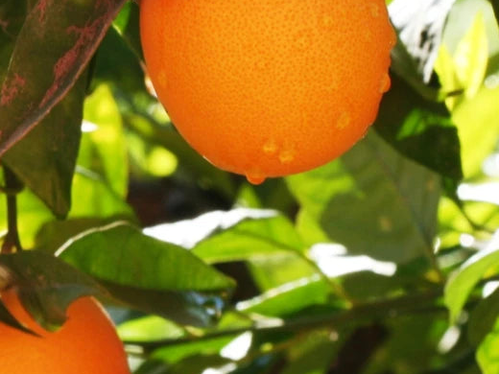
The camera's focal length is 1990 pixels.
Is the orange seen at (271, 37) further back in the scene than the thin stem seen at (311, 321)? no
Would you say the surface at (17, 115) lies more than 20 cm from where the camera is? yes
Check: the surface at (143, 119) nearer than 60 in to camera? yes
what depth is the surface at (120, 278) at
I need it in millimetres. approx. 676 mm
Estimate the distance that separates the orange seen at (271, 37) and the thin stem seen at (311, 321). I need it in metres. approx. 0.29 m
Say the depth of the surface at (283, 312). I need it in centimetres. approx. 78 cm
